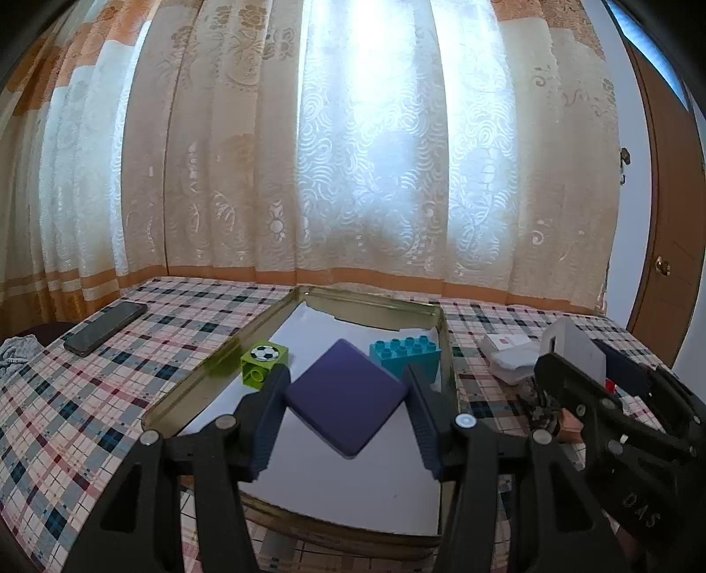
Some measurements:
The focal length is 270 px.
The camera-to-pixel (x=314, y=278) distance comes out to 509 millimeters.
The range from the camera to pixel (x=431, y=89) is 331 millimeters.
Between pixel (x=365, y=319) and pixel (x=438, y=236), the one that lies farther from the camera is pixel (x=438, y=236).
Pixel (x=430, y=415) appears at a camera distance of 82 millimeters.
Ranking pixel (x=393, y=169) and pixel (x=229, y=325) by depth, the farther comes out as pixel (x=393, y=169).
